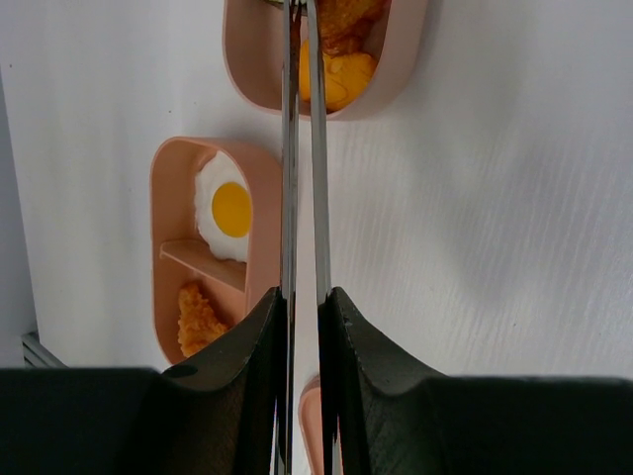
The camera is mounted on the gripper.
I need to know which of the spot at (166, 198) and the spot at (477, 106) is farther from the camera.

The spot at (166, 198) is more distant.

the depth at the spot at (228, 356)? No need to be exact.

It's 8 centimetres away.

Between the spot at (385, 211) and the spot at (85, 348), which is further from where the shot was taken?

The spot at (85, 348) lies farther out.

